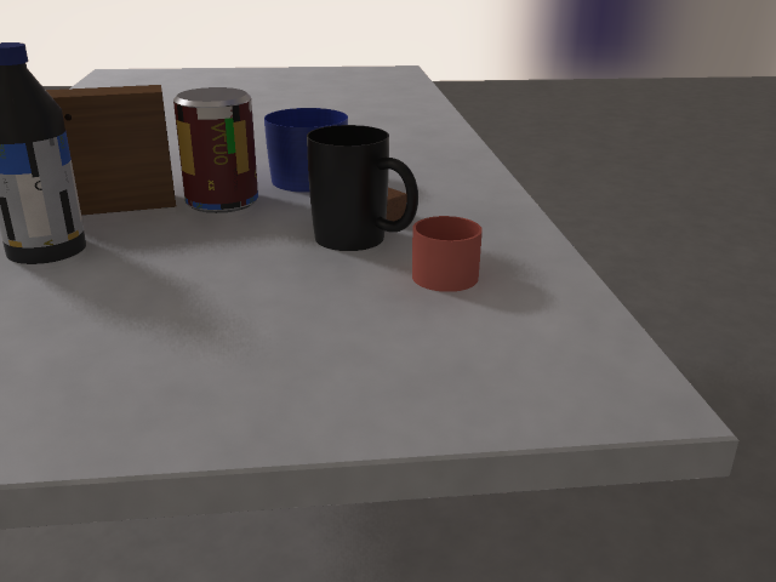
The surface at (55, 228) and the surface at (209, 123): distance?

6.7 inches

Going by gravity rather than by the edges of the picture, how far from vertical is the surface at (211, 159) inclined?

0 degrees

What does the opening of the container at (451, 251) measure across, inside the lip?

2.0 inches

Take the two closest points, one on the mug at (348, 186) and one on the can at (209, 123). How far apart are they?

3.7 inches

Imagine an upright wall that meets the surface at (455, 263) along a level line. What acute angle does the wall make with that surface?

1 degree

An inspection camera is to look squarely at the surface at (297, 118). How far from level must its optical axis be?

1 degree

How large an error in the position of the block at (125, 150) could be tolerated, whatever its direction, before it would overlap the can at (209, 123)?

0.4 inches

